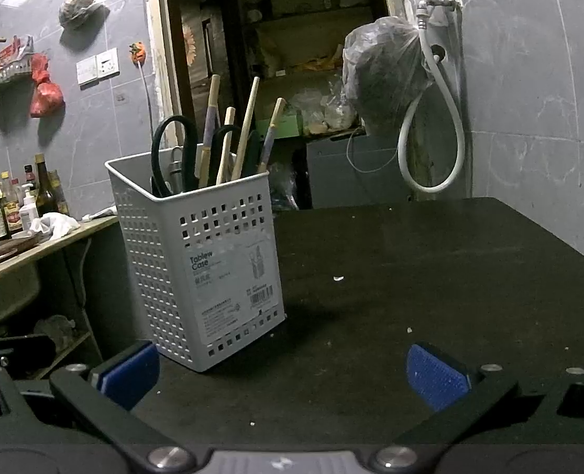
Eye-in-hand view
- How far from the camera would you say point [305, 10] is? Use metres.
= 2.092
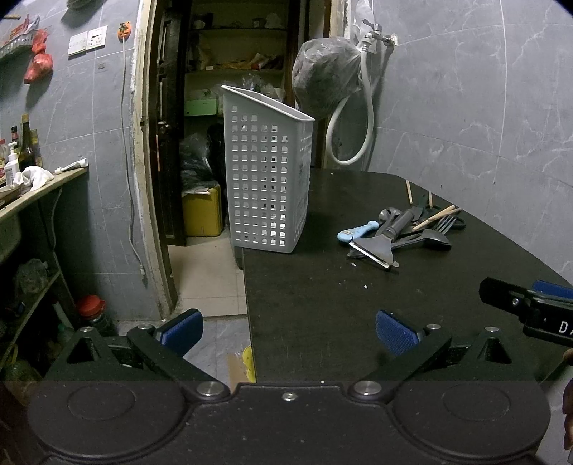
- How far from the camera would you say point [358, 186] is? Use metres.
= 0.589
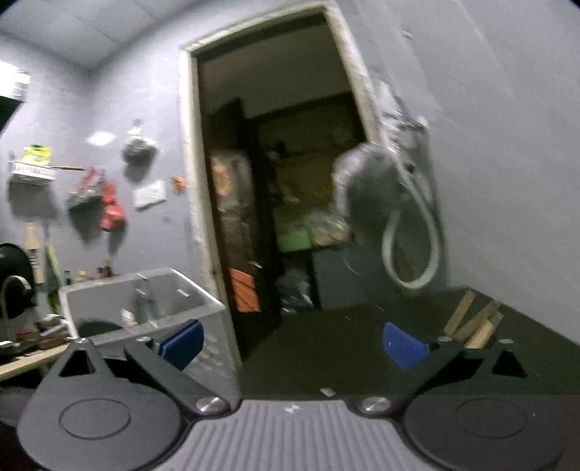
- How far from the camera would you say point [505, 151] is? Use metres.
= 0.340
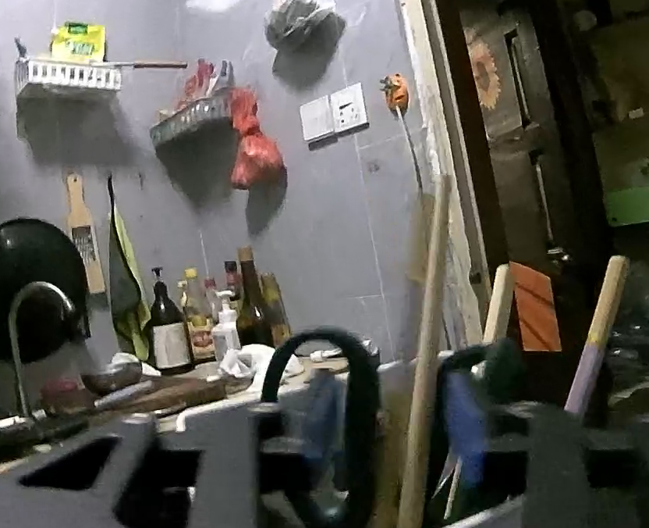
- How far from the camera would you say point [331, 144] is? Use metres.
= 1.226
